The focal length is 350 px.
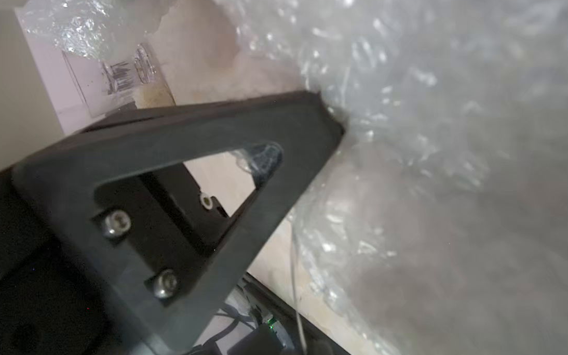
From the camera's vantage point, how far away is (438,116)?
6.2 cm

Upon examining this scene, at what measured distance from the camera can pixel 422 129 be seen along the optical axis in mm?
67

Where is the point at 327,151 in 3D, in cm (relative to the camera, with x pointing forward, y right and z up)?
(9.2, 1.2, 0.7)

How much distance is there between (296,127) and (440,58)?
4.3 centimetres

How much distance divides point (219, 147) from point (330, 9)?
4.4 cm

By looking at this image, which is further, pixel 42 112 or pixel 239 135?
pixel 42 112

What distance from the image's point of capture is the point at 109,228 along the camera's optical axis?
9.5 centimetres

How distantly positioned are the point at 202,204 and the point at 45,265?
0.046m

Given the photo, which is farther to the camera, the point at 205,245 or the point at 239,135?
the point at 205,245

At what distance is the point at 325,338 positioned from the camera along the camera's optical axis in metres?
0.335

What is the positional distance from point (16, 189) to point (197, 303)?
0.175 feet

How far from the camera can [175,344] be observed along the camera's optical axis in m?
0.107

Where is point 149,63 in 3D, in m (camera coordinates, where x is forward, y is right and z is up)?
(0.492, -0.184, 0.148)

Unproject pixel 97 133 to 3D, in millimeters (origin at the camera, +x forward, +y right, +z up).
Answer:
(99, -50, 11)

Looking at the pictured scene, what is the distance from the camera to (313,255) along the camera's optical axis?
105 mm

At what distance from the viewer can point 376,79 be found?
6.8cm

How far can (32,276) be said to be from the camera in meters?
0.092

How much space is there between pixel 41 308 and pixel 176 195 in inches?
1.69

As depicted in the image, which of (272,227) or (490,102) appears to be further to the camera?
(272,227)

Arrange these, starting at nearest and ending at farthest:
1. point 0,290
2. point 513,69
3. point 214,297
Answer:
1. point 513,69
2. point 0,290
3. point 214,297

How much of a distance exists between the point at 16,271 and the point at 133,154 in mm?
37

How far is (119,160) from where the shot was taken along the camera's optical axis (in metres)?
0.091

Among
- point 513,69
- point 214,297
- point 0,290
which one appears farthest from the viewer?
point 214,297
